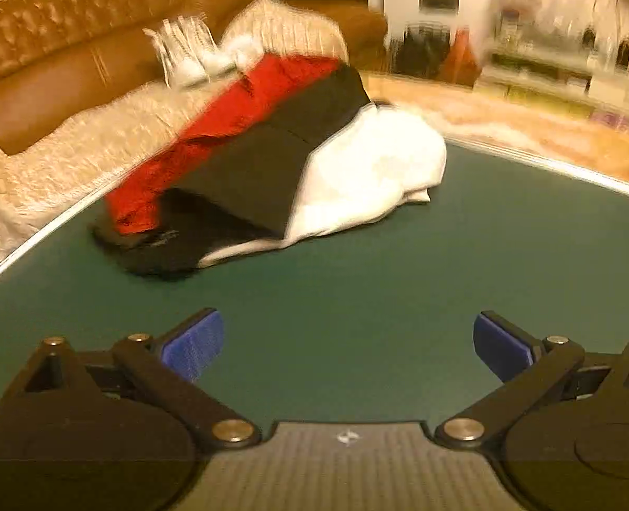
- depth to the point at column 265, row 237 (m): 0.350
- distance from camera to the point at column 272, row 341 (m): 0.285
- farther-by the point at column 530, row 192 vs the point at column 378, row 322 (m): 0.100
